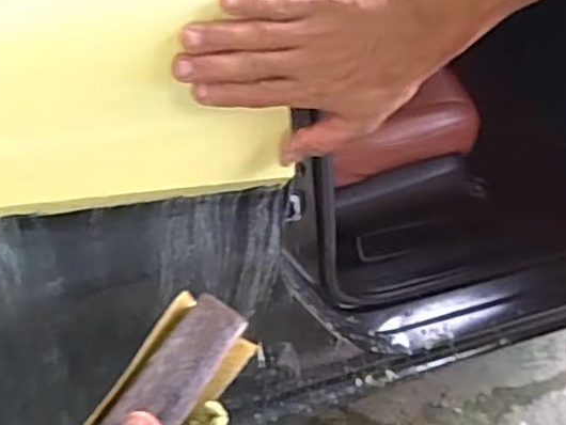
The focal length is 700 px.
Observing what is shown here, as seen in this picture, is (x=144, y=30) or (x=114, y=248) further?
(x=114, y=248)

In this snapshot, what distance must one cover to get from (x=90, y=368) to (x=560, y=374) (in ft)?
3.668

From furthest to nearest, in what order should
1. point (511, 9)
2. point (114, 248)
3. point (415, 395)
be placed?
point (415, 395) → point (114, 248) → point (511, 9)

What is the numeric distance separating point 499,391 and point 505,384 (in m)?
0.021

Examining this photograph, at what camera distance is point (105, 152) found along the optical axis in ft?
1.621

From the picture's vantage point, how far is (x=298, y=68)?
504 mm

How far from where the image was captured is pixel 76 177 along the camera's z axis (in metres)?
0.491

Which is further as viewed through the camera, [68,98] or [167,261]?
[167,261]

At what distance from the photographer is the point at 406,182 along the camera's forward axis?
3.714 ft

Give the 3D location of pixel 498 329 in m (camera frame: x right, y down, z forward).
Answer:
(0.355, 0.197, 1.212)

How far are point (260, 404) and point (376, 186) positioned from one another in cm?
37.5

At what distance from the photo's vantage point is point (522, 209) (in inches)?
51.25

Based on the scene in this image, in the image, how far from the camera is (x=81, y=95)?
46.7cm

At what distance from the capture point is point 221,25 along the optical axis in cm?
48.1

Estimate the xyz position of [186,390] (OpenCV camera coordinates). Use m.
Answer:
(-0.063, 0.115, 0.445)

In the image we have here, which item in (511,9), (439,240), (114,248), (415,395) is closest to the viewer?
(511,9)

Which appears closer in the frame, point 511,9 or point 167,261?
point 511,9

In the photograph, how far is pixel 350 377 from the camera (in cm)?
108.4

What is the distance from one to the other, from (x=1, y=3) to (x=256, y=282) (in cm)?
33.9

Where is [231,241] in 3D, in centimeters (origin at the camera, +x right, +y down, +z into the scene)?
(-4.6, 2.6, 61.8)

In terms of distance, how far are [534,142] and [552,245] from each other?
183 mm

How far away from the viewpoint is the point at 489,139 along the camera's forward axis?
1.297 m

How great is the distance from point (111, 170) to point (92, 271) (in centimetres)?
10.9
